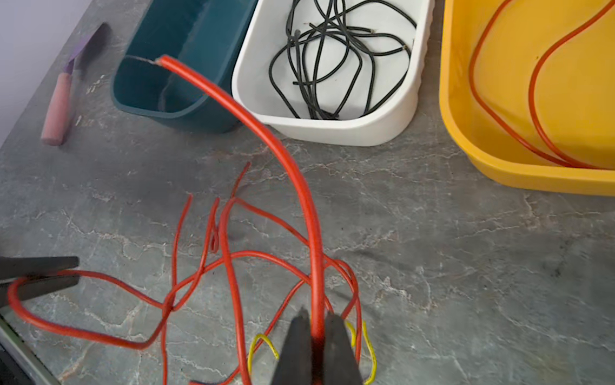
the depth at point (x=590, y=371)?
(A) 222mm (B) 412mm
(A)
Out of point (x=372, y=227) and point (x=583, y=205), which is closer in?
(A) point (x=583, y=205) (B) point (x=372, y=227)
(A)
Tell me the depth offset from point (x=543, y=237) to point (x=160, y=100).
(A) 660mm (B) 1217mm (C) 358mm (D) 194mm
(D)
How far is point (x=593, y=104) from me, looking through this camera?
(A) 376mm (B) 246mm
(B)
